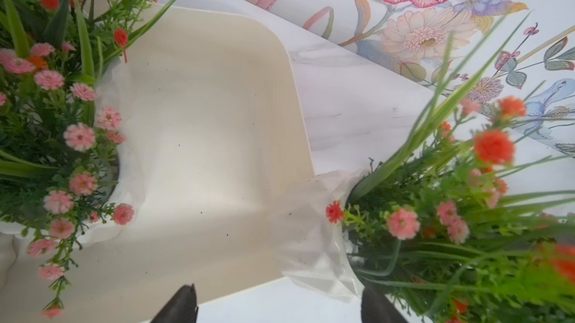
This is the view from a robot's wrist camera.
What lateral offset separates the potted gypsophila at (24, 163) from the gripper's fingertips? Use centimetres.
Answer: Left 12.4 centimetres
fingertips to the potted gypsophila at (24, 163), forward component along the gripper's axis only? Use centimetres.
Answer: 4.7 centimetres
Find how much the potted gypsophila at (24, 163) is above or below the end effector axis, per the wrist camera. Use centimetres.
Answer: Up 2.9 centimetres
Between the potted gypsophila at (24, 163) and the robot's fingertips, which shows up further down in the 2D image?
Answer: The robot's fingertips
